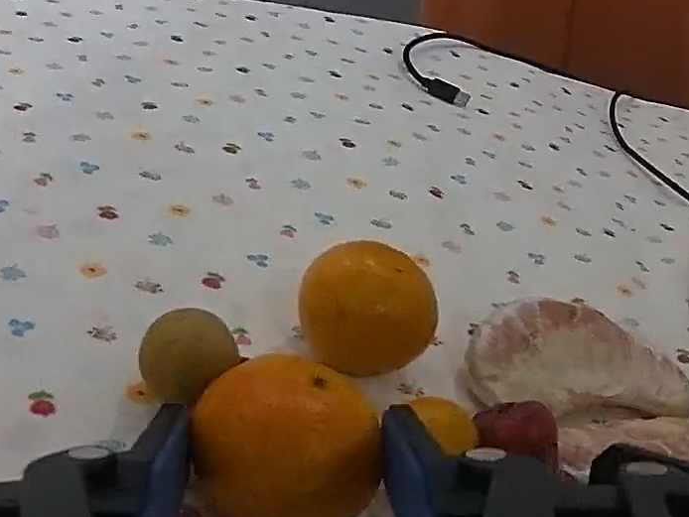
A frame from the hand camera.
How wide should I open the fingers to get around the small orange fruit at (366, 307)? (in inches) That'd be about 1.5 inches.
The small green fruit at (190, 347) is how far from the camera? (in inches) 6.8 inches from the camera.
